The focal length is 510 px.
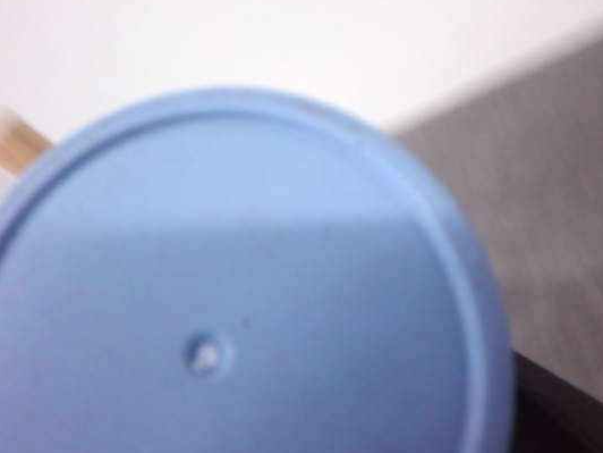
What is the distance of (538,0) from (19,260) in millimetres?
606

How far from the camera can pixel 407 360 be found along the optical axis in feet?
0.25

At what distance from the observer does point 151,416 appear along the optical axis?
2.93 inches

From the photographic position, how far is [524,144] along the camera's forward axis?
20.58 inches

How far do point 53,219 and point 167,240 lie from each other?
1.8 centimetres

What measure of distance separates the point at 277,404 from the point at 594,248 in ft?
1.22

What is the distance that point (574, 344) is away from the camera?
34.3 cm

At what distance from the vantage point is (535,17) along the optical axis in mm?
565

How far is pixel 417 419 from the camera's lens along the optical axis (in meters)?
0.08

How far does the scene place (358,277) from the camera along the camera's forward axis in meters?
0.08

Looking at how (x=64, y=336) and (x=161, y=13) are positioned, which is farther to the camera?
(x=161, y=13)

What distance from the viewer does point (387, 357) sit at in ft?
0.25

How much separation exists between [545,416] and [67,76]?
84.3cm

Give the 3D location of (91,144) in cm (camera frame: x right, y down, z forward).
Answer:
(-3.3, -1.3, 8.0)

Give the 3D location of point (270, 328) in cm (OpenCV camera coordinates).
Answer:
(-0.5, 1.5, 7.7)

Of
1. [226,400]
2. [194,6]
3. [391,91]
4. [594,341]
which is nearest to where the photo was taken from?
[226,400]

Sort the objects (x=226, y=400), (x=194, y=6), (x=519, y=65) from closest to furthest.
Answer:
1. (x=226, y=400)
2. (x=519, y=65)
3. (x=194, y=6)

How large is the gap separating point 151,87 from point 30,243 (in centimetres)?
74.9

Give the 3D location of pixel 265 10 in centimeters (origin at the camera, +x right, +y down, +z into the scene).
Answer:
(-4.6, -28.1, 66.7)

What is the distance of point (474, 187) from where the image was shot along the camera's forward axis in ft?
1.78

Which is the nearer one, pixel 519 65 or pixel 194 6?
pixel 519 65

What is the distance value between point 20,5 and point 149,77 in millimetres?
192

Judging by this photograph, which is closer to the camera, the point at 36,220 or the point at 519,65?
the point at 36,220
